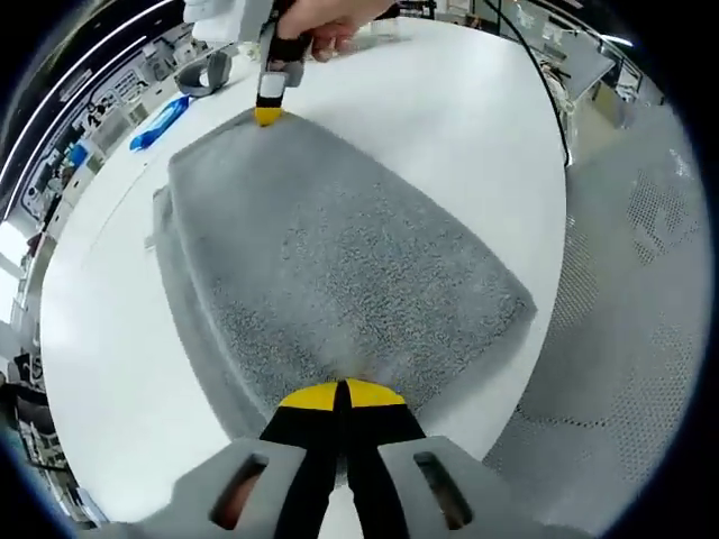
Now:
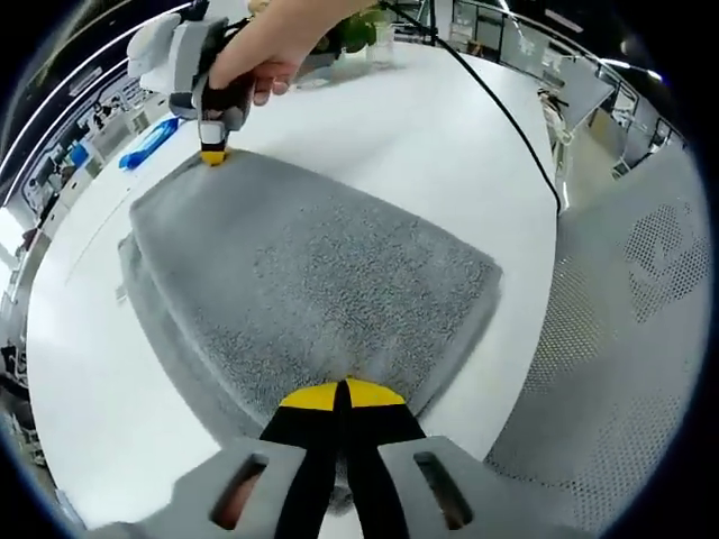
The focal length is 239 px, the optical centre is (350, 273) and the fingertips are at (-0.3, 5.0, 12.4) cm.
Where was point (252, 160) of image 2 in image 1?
[299, 125]
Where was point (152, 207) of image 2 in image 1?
[191, 163]
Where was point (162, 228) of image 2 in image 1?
[198, 188]
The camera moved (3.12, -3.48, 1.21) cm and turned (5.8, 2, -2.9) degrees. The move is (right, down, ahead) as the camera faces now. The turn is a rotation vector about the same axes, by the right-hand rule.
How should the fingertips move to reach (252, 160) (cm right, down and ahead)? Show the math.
Match in image 1: (299, 125)
Lens distortion: too large to triangulate
Depth ≈ 21.3 cm
Right of the camera ≈ -10.2 cm
Down from the camera ≈ -11.8 cm
Offset = (right, down, depth) - fingertips = (-10.2, -11.8, 21.3) - (-0.3, 5.0, 12.4) = (-9.9, -16.8, 8.9) cm
If I closed now, would that point be between the fingertips? no
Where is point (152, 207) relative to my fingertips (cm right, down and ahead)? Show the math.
Match in image 1: (191, 163)
Lens distortion: too large to triangulate
Depth ≈ 18.9 cm
Right of the camera ≈ -22.1 cm
Down from the camera ≈ -7.4 cm
Offset = (right, down, depth) - fingertips = (-22.1, -7.4, 18.9) - (-0.3, 5.0, 12.4) = (-21.8, -12.4, 6.5) cm
If I closed now, would that point be between the fingertips? no
